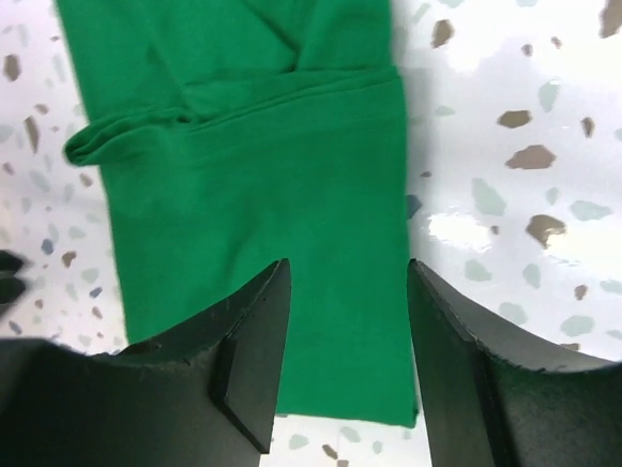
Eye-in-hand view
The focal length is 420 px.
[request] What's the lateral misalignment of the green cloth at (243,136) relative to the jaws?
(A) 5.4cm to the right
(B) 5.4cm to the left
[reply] (B)
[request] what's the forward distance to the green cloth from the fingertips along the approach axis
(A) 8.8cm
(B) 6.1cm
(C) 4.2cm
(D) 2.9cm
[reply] (A)
